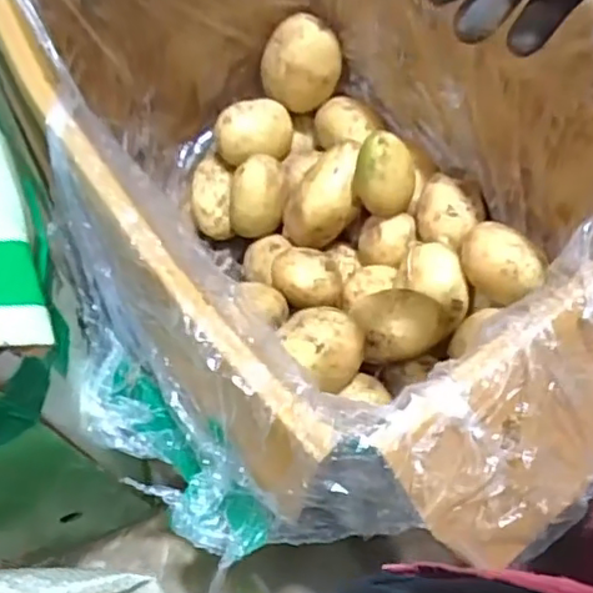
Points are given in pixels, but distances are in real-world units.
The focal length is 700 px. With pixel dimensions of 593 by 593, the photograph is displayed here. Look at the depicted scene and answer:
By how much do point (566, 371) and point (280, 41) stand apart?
1.708 ft

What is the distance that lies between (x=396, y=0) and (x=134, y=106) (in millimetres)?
267

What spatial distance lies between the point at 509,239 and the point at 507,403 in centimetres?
27.1

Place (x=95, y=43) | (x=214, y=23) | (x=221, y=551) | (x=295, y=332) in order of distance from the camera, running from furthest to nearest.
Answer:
(x=214, y=23), (x=95, y=43), (x=295, y=332), (x=221, y=551)

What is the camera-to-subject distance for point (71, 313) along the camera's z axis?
518mm

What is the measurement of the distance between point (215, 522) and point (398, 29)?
1.549 ft

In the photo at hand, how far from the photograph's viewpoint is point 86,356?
50.7cm

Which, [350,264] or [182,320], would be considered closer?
[182,320]

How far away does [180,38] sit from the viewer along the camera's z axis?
0.73 metres

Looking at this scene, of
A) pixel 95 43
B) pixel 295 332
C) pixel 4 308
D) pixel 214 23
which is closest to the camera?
pixel 4 308

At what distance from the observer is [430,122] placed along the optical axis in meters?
0.73

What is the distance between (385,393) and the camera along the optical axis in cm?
60.0

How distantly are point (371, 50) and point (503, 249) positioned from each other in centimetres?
26.4

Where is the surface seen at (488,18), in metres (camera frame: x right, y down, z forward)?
(0.095, -0.130, 0.372)

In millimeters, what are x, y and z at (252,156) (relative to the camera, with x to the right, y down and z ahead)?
(-43, -133, 763)

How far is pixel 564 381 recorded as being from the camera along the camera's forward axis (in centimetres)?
38.7

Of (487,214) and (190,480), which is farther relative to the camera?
(487,214)

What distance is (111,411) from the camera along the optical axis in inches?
19.99

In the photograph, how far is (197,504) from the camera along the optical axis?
508 millimetres

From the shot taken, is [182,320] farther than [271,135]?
No

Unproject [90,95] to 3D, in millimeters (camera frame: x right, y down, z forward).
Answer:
(-187, -174, 705)

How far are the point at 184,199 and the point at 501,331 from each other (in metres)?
0.53

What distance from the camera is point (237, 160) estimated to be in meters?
0.78
